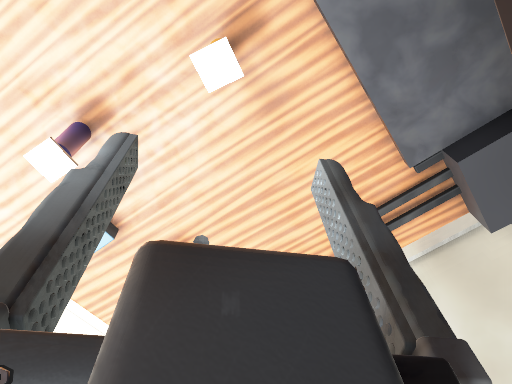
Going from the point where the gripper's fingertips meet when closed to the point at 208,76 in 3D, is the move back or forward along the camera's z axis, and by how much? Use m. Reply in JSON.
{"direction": "forward", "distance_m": 0.141}

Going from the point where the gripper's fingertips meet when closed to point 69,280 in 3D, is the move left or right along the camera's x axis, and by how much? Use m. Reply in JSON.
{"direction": "left", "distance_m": 0.037}

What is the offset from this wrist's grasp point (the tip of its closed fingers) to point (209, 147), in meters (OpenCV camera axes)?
(-0.042, -0.038, 0.256)

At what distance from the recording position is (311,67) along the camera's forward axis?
1.259 ft

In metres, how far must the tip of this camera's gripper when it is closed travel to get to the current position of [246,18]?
0.25

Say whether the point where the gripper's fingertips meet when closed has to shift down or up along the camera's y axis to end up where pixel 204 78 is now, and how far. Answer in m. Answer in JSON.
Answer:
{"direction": "up", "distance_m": 0.083}

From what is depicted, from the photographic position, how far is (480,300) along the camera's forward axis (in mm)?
1128

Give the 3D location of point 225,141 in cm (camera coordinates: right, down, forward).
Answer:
(-3.5, -5.8, 42.1)

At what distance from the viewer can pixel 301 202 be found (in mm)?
468

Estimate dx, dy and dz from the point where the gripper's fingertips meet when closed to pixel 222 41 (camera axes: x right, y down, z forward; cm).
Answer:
(-1.5, -10.9, 12.7)

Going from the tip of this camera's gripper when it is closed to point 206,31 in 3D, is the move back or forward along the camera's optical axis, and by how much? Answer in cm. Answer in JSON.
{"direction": "forward", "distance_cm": 19.4}

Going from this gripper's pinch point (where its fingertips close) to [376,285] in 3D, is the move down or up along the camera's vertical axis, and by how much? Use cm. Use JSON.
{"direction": "down", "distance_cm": 3.9}

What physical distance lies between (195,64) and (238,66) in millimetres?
36

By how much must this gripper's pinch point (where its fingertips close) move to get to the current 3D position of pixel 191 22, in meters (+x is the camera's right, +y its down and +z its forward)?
(-0.051, -0.153, 0.189)

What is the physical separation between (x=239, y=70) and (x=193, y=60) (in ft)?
0.13

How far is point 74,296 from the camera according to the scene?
1.743ft

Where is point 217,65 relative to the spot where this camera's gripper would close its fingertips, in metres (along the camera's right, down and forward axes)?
(-0.020, -0.092, 0.137)

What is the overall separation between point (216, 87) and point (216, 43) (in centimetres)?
3.5

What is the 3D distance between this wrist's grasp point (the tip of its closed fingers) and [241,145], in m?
0.26

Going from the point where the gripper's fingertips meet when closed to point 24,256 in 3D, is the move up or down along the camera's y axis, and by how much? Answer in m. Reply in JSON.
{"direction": "down", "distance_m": 0.028}
